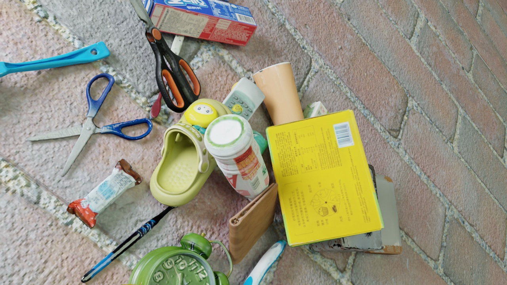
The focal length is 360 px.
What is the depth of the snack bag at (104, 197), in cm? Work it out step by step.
Edges: (78, 217), (131, 167)
Actual size parallel to the image plane: about 10.1 cm
Apparent size = sqrt((131 - 78)^2 + (217 - 167)^2) = 73 px
Depth = focal length * actual size / apparent size = 360 * 10.1 / 73 = 49.8 cm
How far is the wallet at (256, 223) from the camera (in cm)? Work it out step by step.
Edges: (277, 188), (229, 248)
Actual size parallel to the image plane: about 12.5 cm
Apparent size = sqrt((277 - 229)^2 + (248 - 188)^2) = 77 px
Depth = focal length * actual size / apparent size = 360 * 12.5 / 77 = 58.4 cm
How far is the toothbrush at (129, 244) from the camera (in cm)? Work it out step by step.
Edges: (81, 282), (171, 206)
Actual size parallel to the image plane: about 16.7 cm
Apparent size = sqrt((171 - 81)^2 + (282 - 206)^2) = 118 px
Depth = focal length * actual size / apparent size = 360 * 16.7 / 118 = 50.9 cm
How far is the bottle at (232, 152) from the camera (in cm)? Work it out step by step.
Edges: (216, 118), (264, 190)
Actual size parallel to the image plane: about 13.5 cm
Apparent size = sqrt((264 - 216)^2 + (190 - 118)^2) = 87 px
Depth = focal length * actual size / apparent size = 360 * 13.5 / 87 = 55.9 cm
